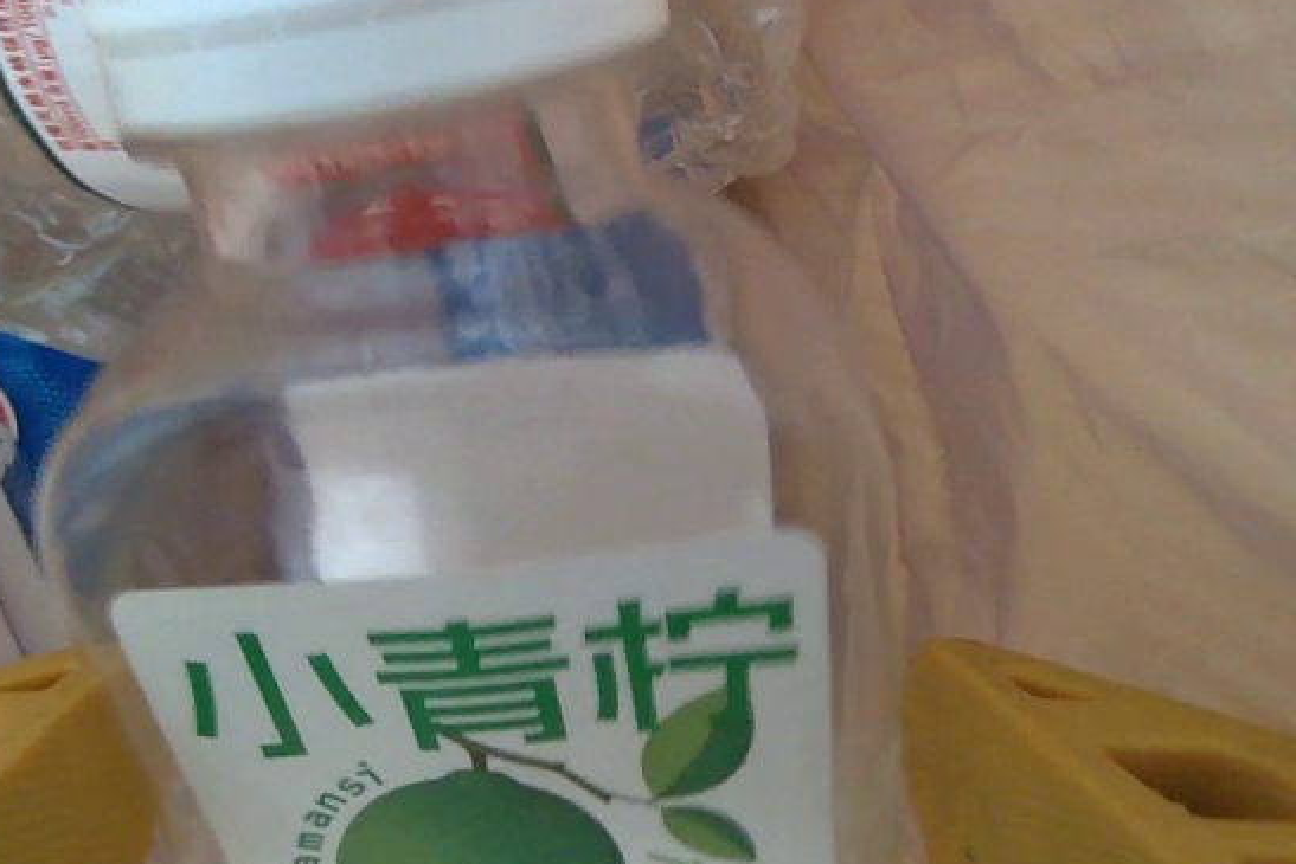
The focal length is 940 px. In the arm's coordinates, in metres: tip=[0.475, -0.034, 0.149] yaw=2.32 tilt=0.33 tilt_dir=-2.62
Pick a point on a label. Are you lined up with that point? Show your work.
Label: pixel (593, 734)
Going straight down, the gripper lands at: (539, 680)
Gap right in the image ~ 0.002 m
Gap up in the image ~ 0.011 m (measured parallel to the ground, though from here the point appears below the landing spot)
Image right, in the arm's axes = (cos(yaw), sin(yaw)) = (cos(2.32), sin(2.32)) = (-0.681, 0.732)
Image up, in the arm's axes = (-sin(yaw), cos(yaw)) = (-0.732, -0.681)
Move = gap right * image right + gap up * image up = 0.002 * (-0.681, 0.732) + 0.011 * (-0.732, -0.681) = (-0.009, -0.006) m
Target = tip + move = (0.475, -0.034) + (-0.009, -0.006) = (0.466, -0.040) m
Length of the move = sqrt((-0.009)**2 + (-0.006)**2) = 0.011 m
Lined up (within 0.02 m)? 0.011 < 0.02, so yes
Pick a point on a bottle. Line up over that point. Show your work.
Bottle: pixel (467, 517)
Going straight down, the gripper lands at: (539, 680)
Gap right in the image ~ -0.007 m
Gap up in the image ~ 0.027 m
Image right, in the arm's axes = (cos(yaw), sin(yaw)) = (cos(2.32), sin(2.32)) = (-0.681, 0.732)
Image up, in the arm's axes = (-sin(yaw), cos(yaw)) = (-0.732, -0.681)
Move = gap right * image right + gap up * image up = -0.007 * (-0.681, 0.732) + 0.027 * (-0.732, -0.681) = (-0.015, -0.024) m
Target = tip + move = (0.475, -0.034) + (-0.015, -0.024) = (0.460, -0.058) m
Length of the move = sqrt((-0.015)**2 + (-0.024)**2) = 0.028 m
Lined up before moving (within 0.02 m)? 0.028 >= 0.02, so no
